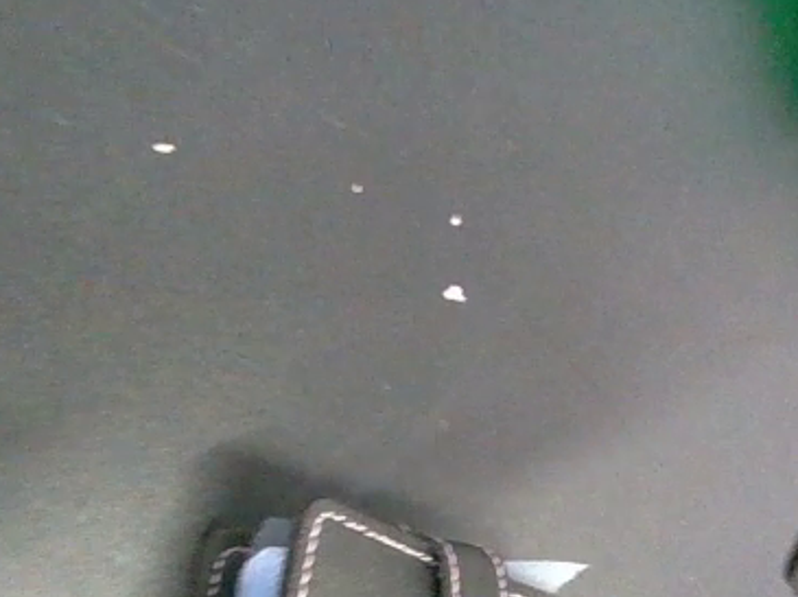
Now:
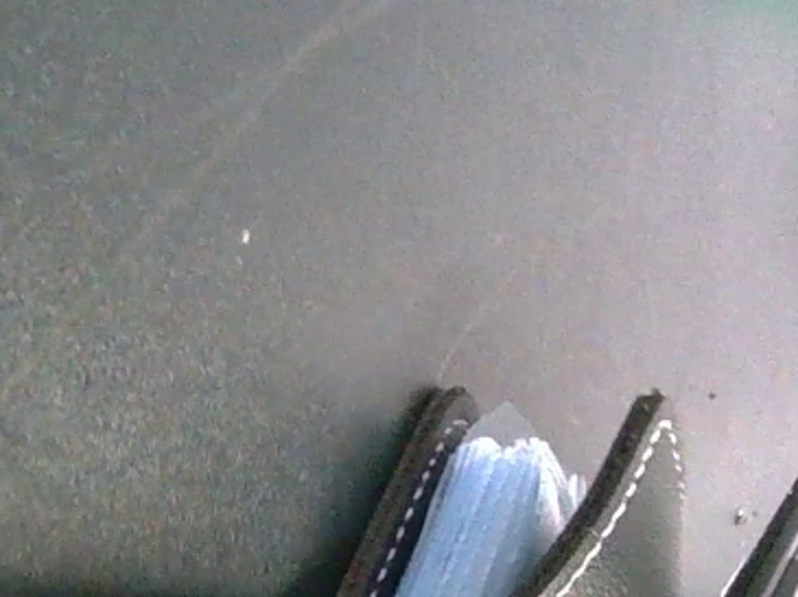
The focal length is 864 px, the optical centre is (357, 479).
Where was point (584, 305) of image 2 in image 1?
out of view
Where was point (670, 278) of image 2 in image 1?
[600, 574]
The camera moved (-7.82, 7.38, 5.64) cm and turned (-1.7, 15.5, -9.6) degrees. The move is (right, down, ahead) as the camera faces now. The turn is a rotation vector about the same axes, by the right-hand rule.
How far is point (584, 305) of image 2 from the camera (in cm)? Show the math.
In image 1: out of view, so can't triangulate
Estimated depth: about 16.2 cm
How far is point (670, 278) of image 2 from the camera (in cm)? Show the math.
In image 1: (600, 574)
Lens distortion: small
With the camera's turn undone = (600, 574) rotated by (1.7, -15.5, 9.6) degrees = (345, 564)
Shift in x = 345 - 670 = -325 px
Pixels from centre = 345 - 357 = -12 px
Depth = (focal length * move right - pixels from centre * move ahead) / shift = (864 * (-7.82) - (-12) * 5.64) / (-325) = (-6756.48 - (-67.68)) / (-325) = -6688.8 / (-325) = 20.6 cm
